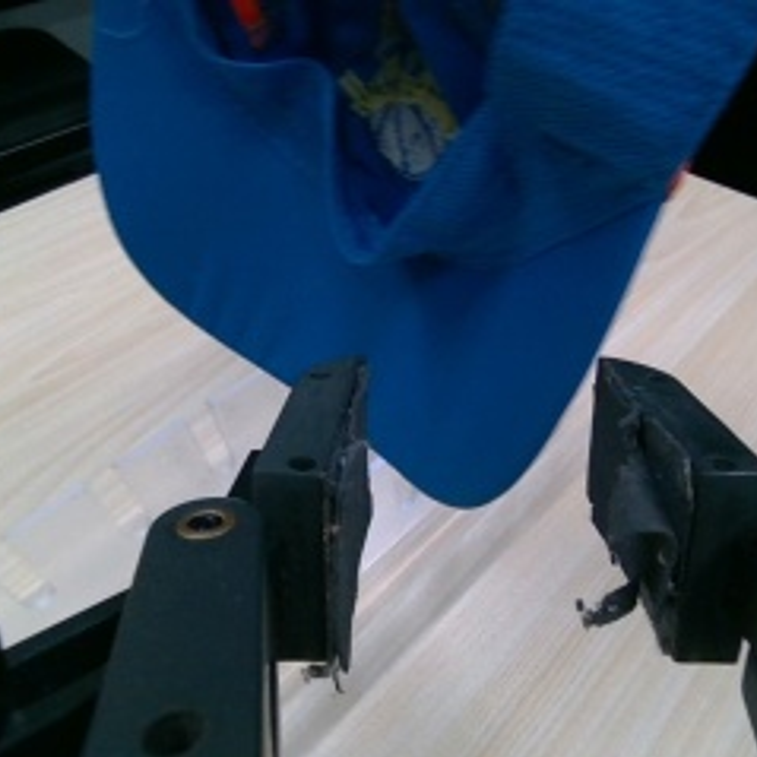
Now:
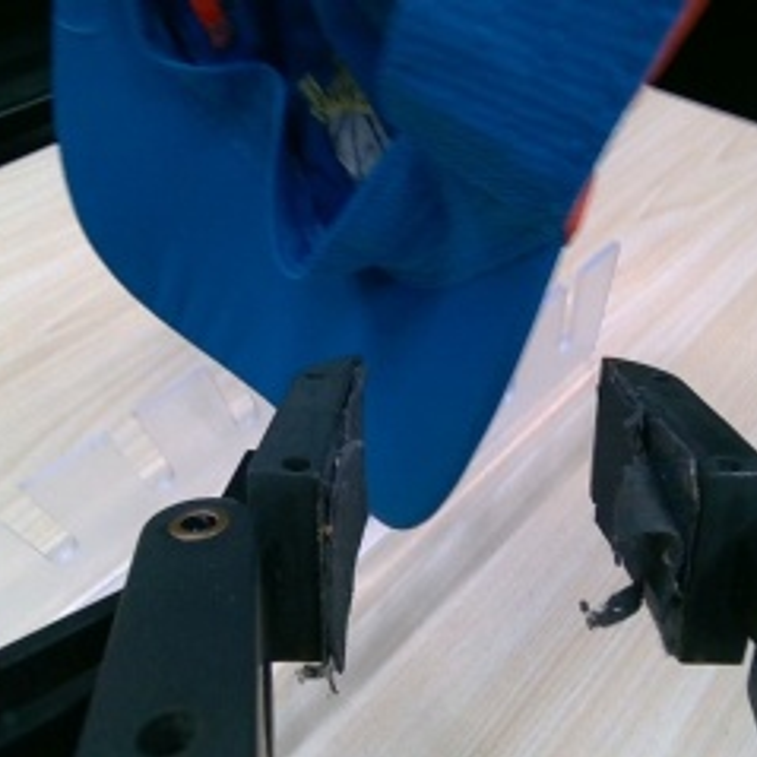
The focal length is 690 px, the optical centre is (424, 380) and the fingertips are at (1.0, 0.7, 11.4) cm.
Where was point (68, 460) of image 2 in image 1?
[47, 511]
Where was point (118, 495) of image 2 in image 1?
[95, 543]
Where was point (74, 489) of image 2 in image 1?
[52, 537]
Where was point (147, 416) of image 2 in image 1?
[125, 465]
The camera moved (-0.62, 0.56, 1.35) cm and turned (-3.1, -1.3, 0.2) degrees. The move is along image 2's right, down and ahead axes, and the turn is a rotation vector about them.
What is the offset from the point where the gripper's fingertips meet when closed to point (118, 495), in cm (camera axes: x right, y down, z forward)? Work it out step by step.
Match in image 1: (95, 543)
Lens distortion: small
Corrected for the turn = (95, 543) rotated by (3.1, 1.3, -0.2) degrees = (118, 504)
Disparity in y = 504 - 495 = 9 px, too small to triangulate
Depth by eye ≈ 23.4 cm
Right of the camera = (x - centre x) * depth / focal length = (118 - 424) * 23.4 / 690 = -10.4 cm
Down from the camera = (y - centre y) * depth / focal length = (495 - 380) * 23.4 / 690 = 3.9 cm
From the fingertips = (right, down, depth) - fingertips = (-10.4, 3.9, 23.4) - (1.0, 0.7, 11.4) = (-11.4, 3.2, 12.0) cm
Would the fingertips close on that exact spot? no
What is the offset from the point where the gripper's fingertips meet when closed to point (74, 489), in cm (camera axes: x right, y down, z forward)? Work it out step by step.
Match in image 1: (52, 537)
Lens distortion: small
Corrected for the turn = (52, 537) rotated by (3.1, 1.3, -0.2) degrees = (76, 498)
Disparity in y = 498 - 489 = 9 px, too small to triangulate
Depth by eye ≈ 21.8 cm
Right of the camera ≈ -11.2 cm
Down from the camera ≈ 3.5 cm
From the fingertips = (right, down, depth) - fingertips = (-11.2, 3.5, 21.8) - (1.0, 0.7, 11.4) = (-12.2, 2.8, 10.4) cm
Would the fingertips close on that exact spot? no
